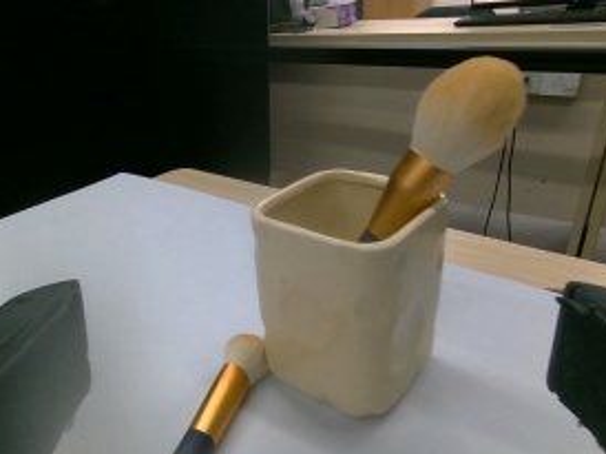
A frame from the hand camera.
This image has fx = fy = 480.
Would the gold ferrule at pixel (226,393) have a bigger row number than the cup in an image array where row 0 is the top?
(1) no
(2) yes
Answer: (2)
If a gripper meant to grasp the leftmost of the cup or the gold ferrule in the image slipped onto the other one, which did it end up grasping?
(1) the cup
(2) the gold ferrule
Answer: (1)
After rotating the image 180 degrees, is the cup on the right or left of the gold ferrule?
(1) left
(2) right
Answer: (1)
